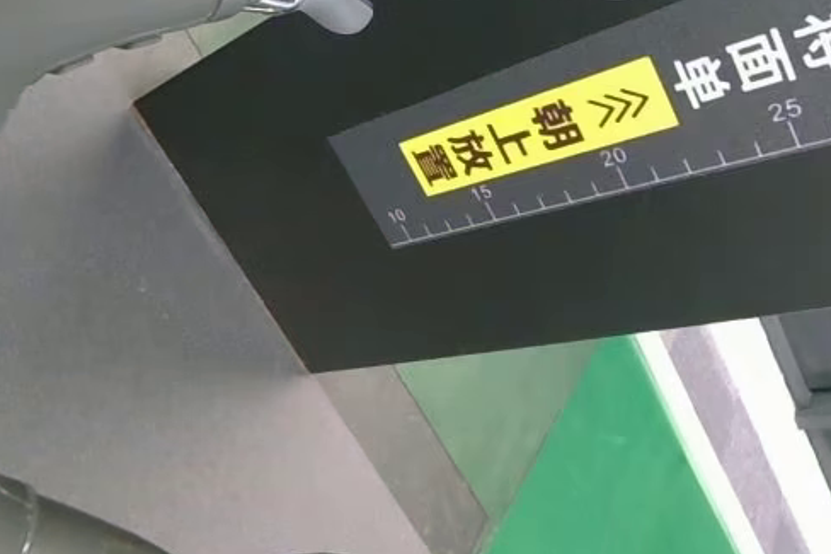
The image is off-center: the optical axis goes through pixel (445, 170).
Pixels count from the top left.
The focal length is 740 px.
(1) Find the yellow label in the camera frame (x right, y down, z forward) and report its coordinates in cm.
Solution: [4.1, -1.6, 18.4]
